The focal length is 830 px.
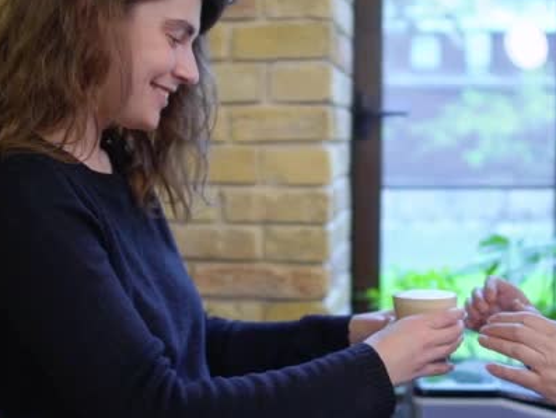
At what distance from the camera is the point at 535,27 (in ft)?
6.47

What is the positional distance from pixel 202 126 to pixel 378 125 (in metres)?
0.76

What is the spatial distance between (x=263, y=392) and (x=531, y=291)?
48.9 inches

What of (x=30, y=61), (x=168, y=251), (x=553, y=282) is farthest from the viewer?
(x=553, y=282)

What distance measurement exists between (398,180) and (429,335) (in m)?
1.07

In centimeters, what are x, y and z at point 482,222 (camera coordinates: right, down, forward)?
(51, 3, 207)

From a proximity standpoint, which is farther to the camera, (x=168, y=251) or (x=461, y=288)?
(x=461, y=288)

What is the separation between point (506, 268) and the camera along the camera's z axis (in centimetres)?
186

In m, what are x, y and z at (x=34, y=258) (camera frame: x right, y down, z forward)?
(-0.25, 0.05, 0.87)

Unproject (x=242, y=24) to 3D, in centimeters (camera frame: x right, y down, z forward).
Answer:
(-7, -38, 169)

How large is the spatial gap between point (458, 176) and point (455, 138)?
3.7 inches

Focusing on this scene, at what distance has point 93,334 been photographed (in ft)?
2.84

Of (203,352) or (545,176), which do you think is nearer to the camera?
(203,352)

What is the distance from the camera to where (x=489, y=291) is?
1.38 m

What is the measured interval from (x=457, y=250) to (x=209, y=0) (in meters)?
1.11

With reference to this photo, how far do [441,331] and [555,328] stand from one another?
0.58 ft

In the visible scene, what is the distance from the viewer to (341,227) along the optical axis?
1.89 m

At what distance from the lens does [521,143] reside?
6.61ft

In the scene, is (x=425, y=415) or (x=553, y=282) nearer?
(x=425, y=415)

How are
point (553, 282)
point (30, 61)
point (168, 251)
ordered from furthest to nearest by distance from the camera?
point (553, 282), point (168, 251), point (30, 61)

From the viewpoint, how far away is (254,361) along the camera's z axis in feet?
4.50

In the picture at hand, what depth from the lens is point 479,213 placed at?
2.07 metres

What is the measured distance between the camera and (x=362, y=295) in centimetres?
207
